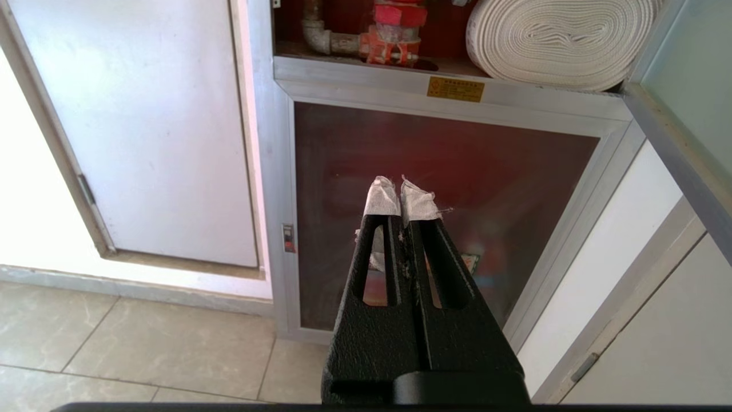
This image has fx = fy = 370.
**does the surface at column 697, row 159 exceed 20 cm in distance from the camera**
Yes

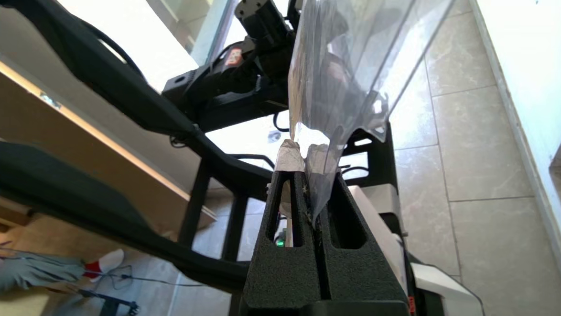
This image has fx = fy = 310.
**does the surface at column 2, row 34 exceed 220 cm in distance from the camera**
No

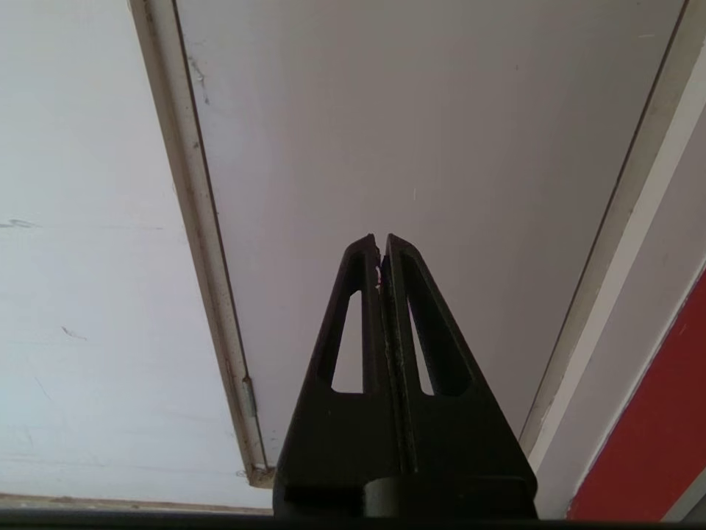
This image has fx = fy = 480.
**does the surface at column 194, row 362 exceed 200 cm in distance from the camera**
No

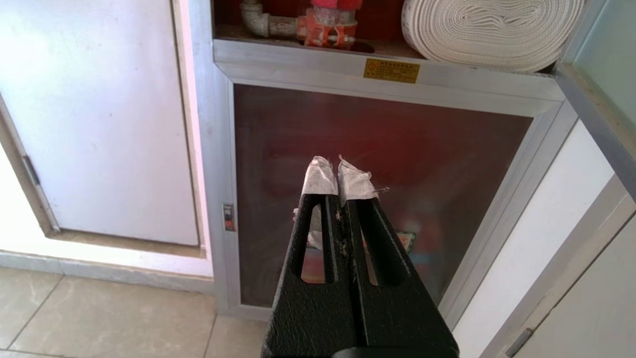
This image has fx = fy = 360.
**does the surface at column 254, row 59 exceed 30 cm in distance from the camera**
Yes

